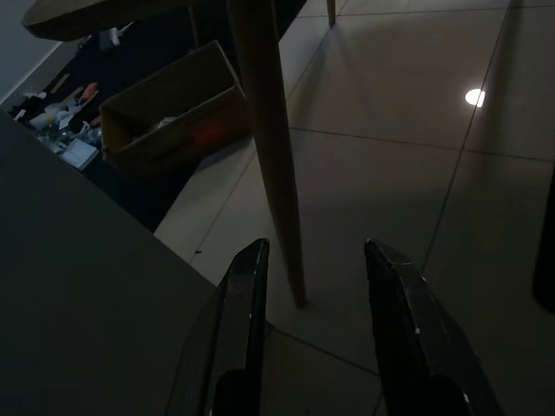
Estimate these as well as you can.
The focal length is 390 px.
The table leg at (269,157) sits 526 mm from the camera.
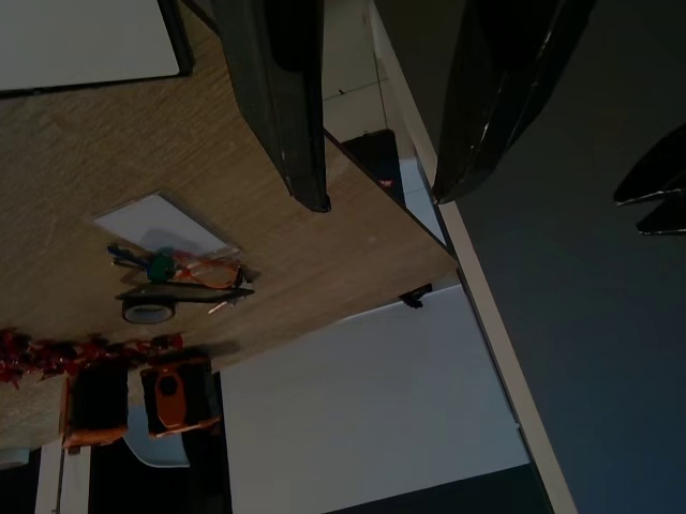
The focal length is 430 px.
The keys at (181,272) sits 360 mm from the camera.
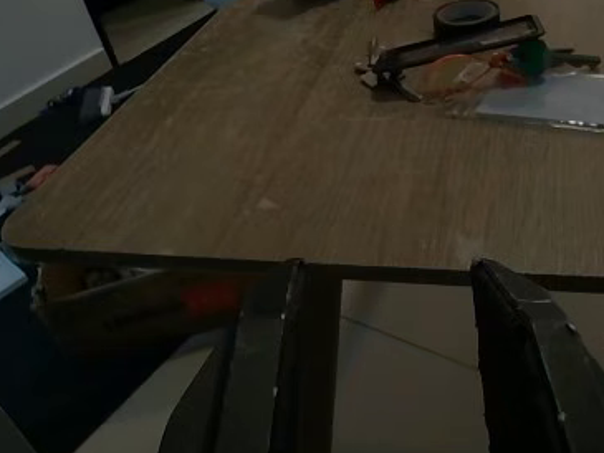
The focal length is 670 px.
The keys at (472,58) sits 398 mm from the camera.
